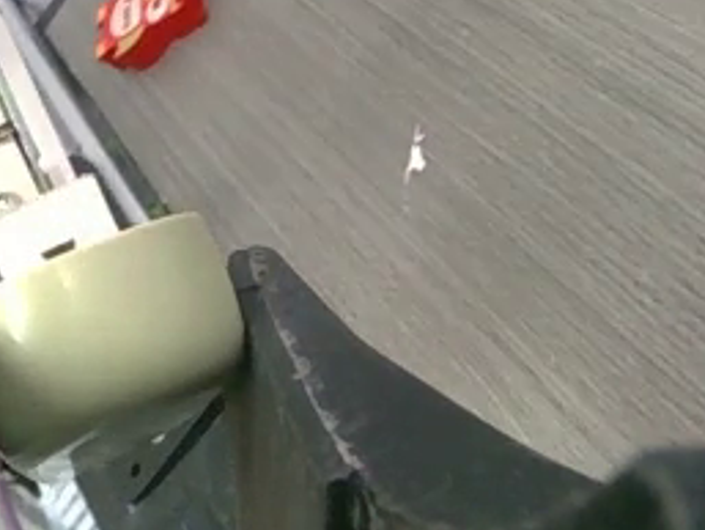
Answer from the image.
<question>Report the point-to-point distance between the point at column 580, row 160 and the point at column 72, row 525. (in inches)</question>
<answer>10.9 in</answer>
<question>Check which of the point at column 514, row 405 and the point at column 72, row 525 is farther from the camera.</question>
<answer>the point at column 72, row 525</answer>
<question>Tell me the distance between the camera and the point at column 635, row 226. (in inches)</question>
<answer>15.6 in</answer>
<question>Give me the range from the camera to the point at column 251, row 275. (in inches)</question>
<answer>5.1 in</answer>
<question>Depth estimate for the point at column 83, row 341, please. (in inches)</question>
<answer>4.3 in</answer>
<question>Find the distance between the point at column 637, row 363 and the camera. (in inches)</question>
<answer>15.1 in</answer>
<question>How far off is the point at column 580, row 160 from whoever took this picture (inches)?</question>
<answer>16.4 in</answer>
